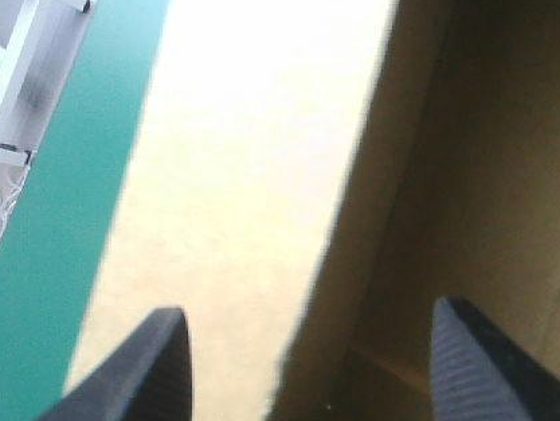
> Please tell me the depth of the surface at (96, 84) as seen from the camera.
Around 627 mm.
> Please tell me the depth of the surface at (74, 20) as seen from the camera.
Around 2056 mm.
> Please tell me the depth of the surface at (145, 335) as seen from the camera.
Around 105 mm.
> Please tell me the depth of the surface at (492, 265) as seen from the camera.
Around 345 mm.
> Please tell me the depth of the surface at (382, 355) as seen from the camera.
Around 383 mm.
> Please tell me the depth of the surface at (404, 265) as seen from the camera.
Around 380 mm.
